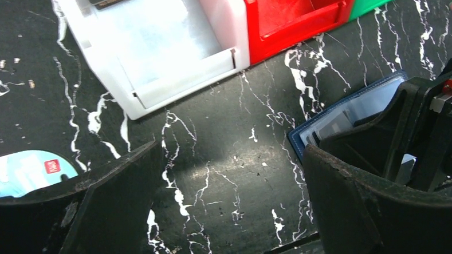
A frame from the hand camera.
Q: Of two statements, 'the red bin at (297, 8) is left of the centre' and 'the red bin at (297, 8) is right of the centre', which is true, the second or the first?
A: The second.
Q: If the red bin at (297, 8) were dragged vertically to the bottom of the photo, would the bottom-left quarter contain it?
A: No.
